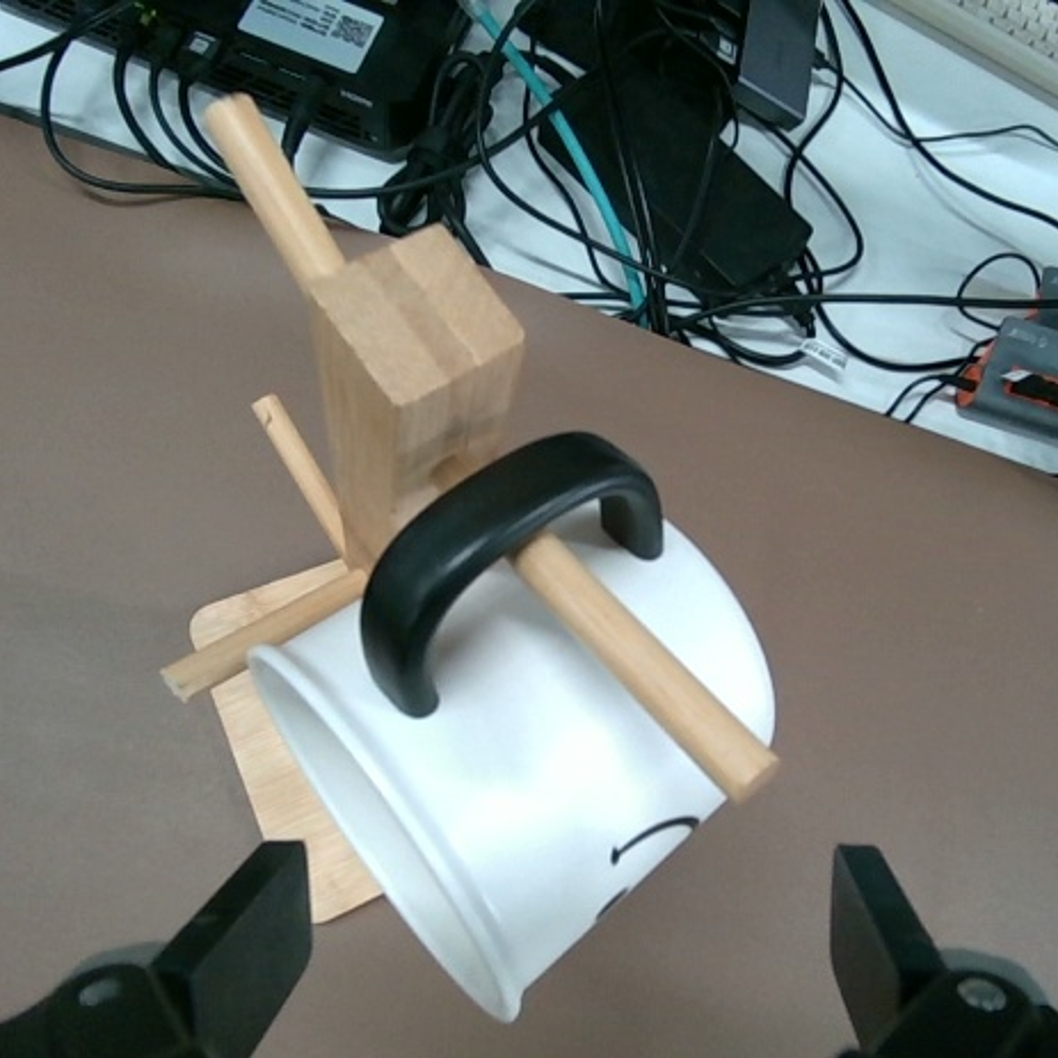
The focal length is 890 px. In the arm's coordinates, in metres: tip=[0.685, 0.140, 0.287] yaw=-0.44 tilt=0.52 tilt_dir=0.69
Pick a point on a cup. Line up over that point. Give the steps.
Cup: at (549, 789)
Spot straight below the gripper: (569, 892)
Offset right in the image ≈ -0.006 m
Offset up in the image ≈ 0.018 m
Image right, in the arm's axes = (cos(yaw), sin(yaw)) = (cos(-0.44), sin(-0.44)) = (0.905, -0.426)
Image up, in the arm's axes = (-sin(yaw), cos(yaw)) = (0.426, 0.905)
Move = offset right × image right + offset up × image up = -0.006 × (0.905, -0.426) + 0.018 × (0.426, 0.905) = (0.002, 0.019) m
New position = tip + move = (0.685, 0.140) + (0.002, 0.019) = (0.687, 0.159) m
Distance to move = √(0.002² + 0.019²) = 0.019 m
Lined up already (within 0.02 m)? 0.019 < 0.02, so yes
